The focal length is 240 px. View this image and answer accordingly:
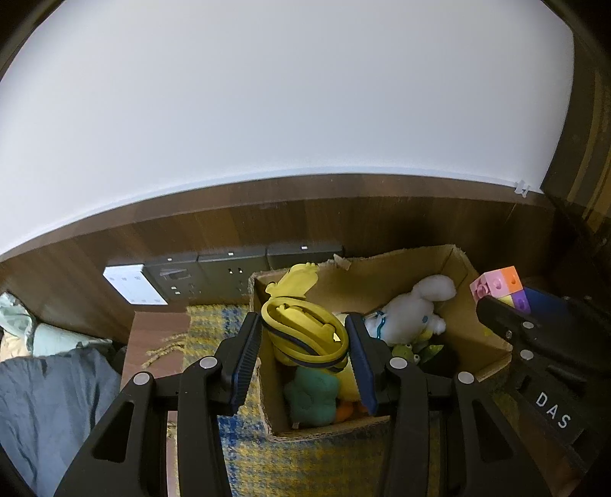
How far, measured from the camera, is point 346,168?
234mm

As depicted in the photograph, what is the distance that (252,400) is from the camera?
258mm

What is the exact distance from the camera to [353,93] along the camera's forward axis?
18.4 centimetres

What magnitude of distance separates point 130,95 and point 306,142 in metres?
0.192

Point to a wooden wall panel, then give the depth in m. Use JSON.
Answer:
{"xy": [229, 226], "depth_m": 0.225}

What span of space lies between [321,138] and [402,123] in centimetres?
9.4

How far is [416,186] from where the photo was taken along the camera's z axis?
21.4 cm

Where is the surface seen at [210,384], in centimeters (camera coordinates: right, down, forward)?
(-3.1, 4.3, 6.8)

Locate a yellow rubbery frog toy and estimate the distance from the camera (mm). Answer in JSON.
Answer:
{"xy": [302, 325], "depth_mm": 113}

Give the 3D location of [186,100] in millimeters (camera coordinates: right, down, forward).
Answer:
(-107, -146, 164)

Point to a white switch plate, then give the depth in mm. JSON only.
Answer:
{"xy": [134, 285], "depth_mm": 255}

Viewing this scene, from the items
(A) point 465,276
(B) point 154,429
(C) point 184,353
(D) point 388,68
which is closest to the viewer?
(B) point 154,429

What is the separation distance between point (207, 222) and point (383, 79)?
0.228 metres

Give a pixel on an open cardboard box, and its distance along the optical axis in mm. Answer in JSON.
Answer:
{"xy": [405, 264], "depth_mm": 237}

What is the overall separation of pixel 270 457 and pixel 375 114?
410 mm

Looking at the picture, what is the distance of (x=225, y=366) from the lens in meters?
0.076

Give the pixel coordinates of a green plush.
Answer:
(311, 396)

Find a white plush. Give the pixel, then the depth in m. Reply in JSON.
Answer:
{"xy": [416, 310], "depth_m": 0.233}

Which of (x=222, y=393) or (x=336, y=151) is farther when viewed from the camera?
(x=336, y=151)

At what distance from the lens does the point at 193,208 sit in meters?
0.207

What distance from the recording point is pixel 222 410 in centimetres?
6.3

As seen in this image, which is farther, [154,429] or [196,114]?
[196,114]

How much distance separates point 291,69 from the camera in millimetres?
161
